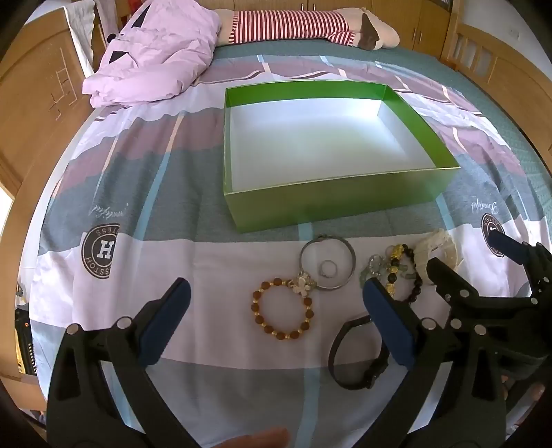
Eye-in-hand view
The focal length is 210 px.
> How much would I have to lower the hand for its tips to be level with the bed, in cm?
7.7 centimeters.
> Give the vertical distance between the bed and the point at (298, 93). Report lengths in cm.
5.0 centimeters.
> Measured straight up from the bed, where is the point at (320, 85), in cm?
6.4 centimeters.
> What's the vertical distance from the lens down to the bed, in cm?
20.8 centimeters.
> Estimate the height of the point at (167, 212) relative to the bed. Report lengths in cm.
0.0 centimeters.
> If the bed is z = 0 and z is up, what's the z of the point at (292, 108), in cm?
2.1 centimeters.
